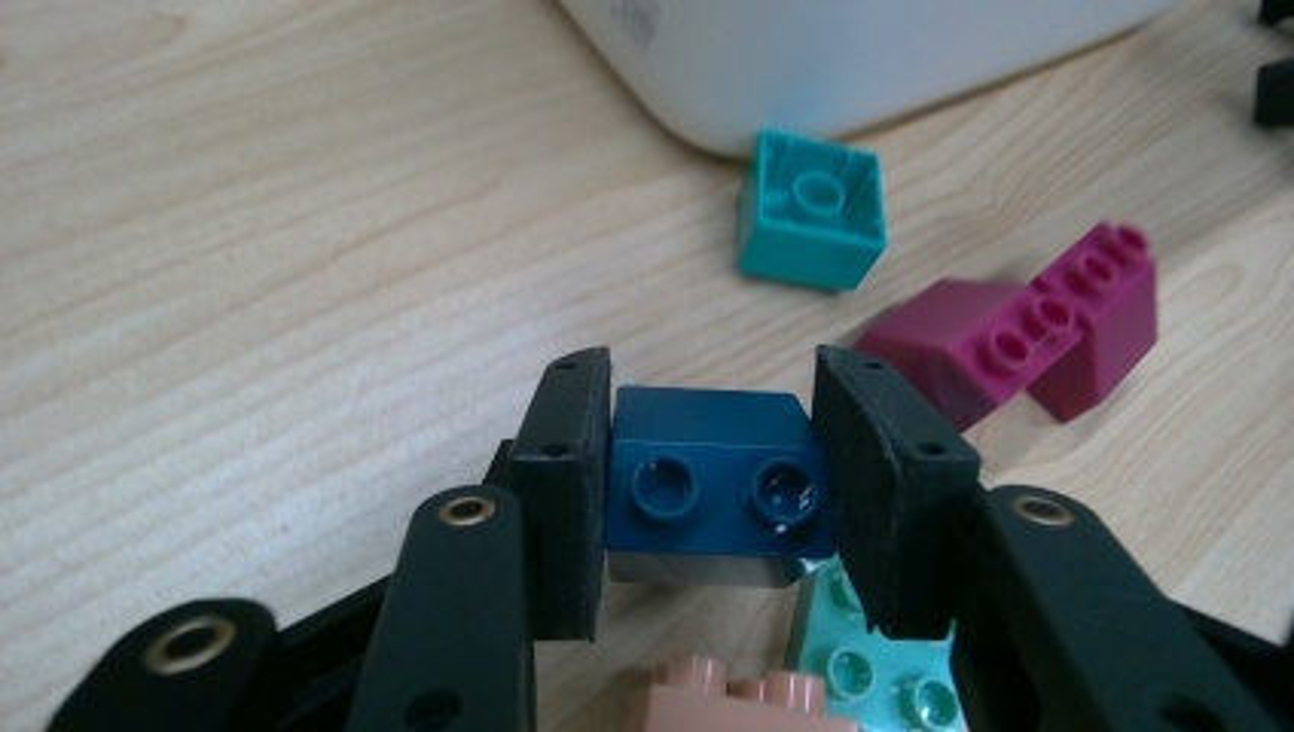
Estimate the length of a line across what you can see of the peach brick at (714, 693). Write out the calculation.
True span ≈ 2.8 cm
Endpoints: (639, 693), (822, 693)
Span in the image = 822 − 639 = 183 px
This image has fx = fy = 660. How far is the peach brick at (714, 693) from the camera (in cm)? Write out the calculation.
Depth = focal length × true span ÷ span in the image = 660 × 2.8 ÷ 183 = 10.1 cm
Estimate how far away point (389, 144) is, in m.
0.176
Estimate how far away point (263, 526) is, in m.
0.127
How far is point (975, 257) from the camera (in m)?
0.190
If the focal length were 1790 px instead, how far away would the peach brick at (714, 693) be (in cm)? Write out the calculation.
Depth = focal length × true span ÷ span in the image = 1790 × 2.8 ÷ 183 = 27.4 cm
